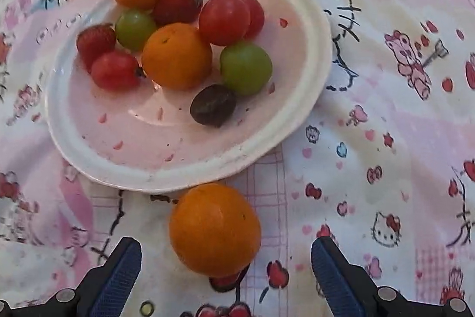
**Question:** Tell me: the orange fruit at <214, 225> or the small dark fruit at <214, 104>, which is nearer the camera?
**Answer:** The orange fruit

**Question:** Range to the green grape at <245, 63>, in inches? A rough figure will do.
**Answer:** About 6 inches

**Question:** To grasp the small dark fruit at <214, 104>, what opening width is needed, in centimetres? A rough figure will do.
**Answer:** About 2 centimetres

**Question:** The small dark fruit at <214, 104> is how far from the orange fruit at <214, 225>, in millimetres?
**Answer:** About 69 millimetres

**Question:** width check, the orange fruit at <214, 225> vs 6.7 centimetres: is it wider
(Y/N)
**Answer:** N

